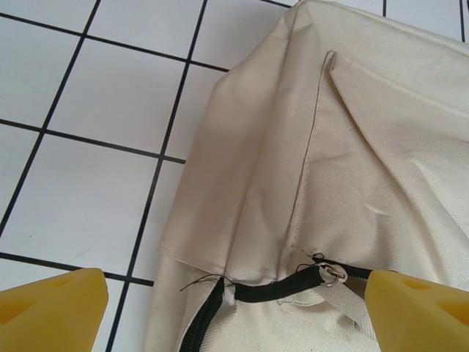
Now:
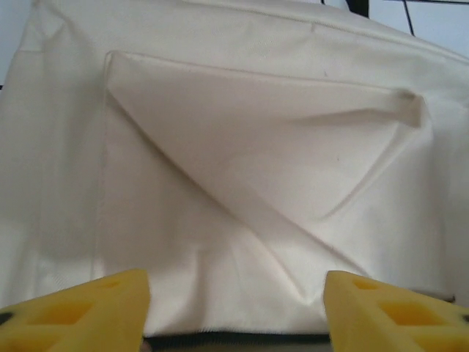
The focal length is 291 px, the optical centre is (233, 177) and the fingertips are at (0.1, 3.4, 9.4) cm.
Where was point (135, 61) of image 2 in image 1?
[346, 62]
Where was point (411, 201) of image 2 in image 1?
out of view
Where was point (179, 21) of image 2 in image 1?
[385, 42]
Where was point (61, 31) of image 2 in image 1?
[309, 28]
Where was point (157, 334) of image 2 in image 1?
[350, 264]
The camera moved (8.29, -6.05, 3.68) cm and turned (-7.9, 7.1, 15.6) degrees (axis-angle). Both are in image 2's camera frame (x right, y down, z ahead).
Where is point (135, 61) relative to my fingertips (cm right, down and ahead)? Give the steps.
Match in image 1: (346, 62)
Lens distortion: small
Without the rotation = (346, 62) rotated by (7.9, -7.1, -15.6) degrees = (272, -5)
Parallax in x = 272 - 135 = 137 px
Pixels from centre = 272 - 233 = 39 px
Depth = (focal length * move right - pixels from centre * move ahead) / parallax = (291 * 8.29 - 39 * 3.68) / 137 = (2412.39 - 143.52) / 137 = 2268.87 / 137 = 16.6 cm
Right of the camera = (x - centre x) * depth / focal length = (135 - 233) * 16.6 / 291 = -5.6 cm
Down from the camera = (y - centre y) * depth / focal length = (61 - 177) * 16.6 / 291 = -6.6 cm
From the fingertips = (right, down, depth) - fingertips = (-5.6, -6.6, 16.6) - (0.1, 3.4, 9.4) = (-5.7, -10.0, 7.2) cm
Between the fingers? no
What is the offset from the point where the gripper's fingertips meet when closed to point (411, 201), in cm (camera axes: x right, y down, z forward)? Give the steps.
Match in image 1: out of view, so can't triangulate
Depth by eye: about 20.5 cm
Right of the camera: about 12.7 cm
Down from the camera: about 1.7 cm
From the fingertips = (right, down, depth) - fingertips = (12.7, 1.7, 20.5) - (0.1, 3.4, 9.4) = (12.6, -1.7, 11.1) cm
Between the fingers? no
